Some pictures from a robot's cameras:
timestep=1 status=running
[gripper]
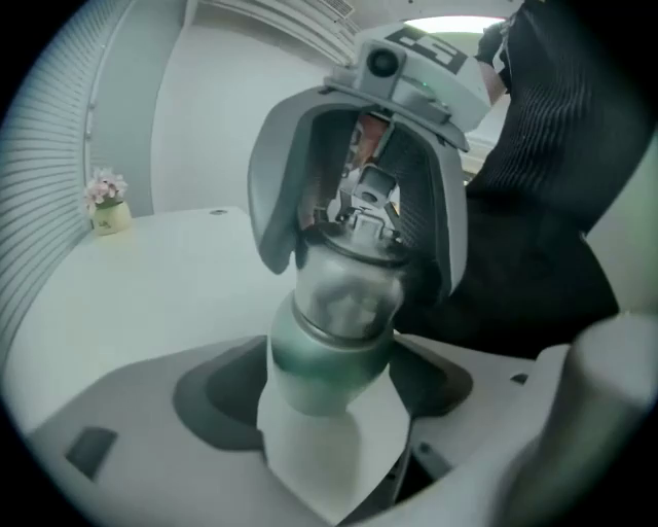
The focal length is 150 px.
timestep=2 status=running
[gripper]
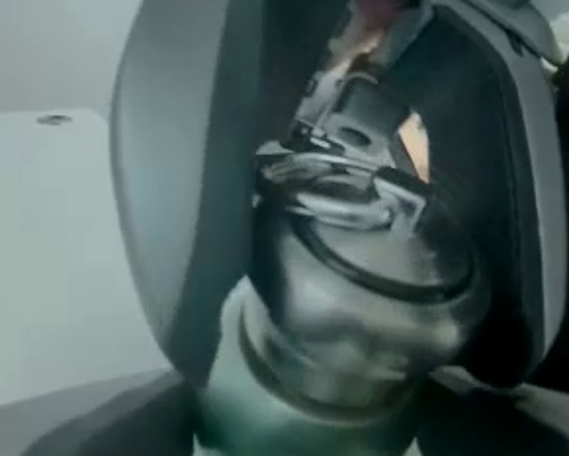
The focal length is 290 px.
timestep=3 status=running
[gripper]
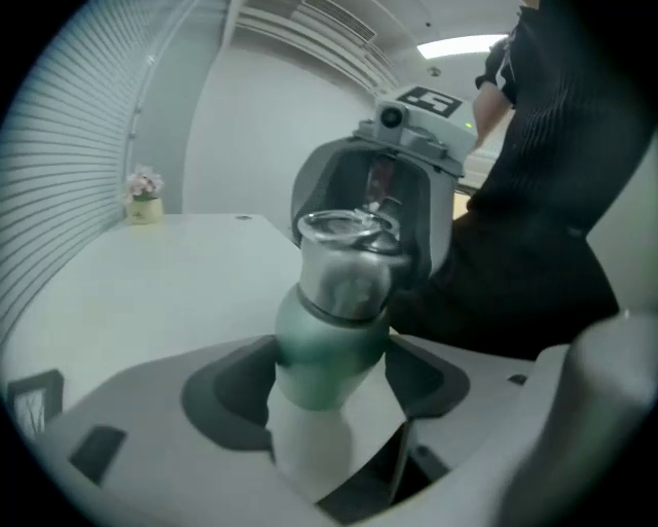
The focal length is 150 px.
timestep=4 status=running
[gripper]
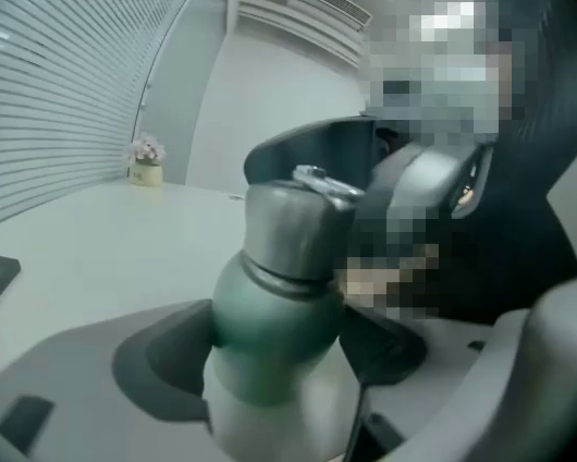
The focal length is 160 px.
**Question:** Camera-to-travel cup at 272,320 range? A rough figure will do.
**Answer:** about 0.06 m

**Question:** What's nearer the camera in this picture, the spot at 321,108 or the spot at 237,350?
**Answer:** the spot at 237,350

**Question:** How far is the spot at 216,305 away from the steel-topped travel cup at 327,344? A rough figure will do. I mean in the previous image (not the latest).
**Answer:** about 0.20 m

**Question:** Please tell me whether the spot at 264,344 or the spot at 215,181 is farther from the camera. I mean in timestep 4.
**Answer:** the spot at 215,181

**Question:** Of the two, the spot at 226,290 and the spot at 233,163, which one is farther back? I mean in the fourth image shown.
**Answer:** the spot at 233,163

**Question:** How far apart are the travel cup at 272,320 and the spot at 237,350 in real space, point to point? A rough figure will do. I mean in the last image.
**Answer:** about 0.03 m

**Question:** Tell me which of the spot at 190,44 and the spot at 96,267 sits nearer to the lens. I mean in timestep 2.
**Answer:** the spot at 190,44

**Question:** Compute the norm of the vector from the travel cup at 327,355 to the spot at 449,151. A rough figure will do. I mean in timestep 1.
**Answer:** about 0.15 m

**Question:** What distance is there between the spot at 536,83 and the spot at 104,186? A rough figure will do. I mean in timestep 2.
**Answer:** about 0.38 m

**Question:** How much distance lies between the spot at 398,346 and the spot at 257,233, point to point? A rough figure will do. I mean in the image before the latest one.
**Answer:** about 0.48 m

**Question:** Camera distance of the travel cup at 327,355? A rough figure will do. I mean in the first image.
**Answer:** about 0.05 m

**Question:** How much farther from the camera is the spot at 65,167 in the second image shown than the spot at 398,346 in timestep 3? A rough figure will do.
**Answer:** 0.26 m

